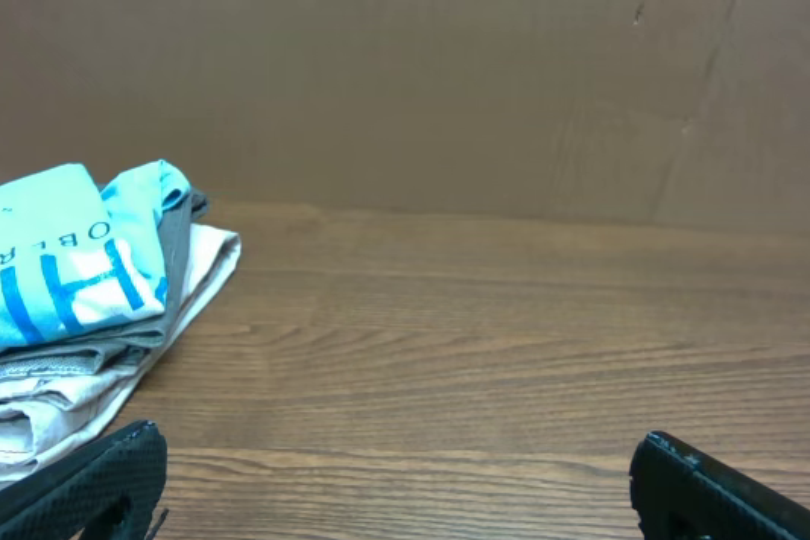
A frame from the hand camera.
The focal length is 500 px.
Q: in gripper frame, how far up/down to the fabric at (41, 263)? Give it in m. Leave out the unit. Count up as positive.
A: -0.050
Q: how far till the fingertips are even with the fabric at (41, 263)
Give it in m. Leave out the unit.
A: 0.193
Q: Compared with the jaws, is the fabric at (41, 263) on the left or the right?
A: left
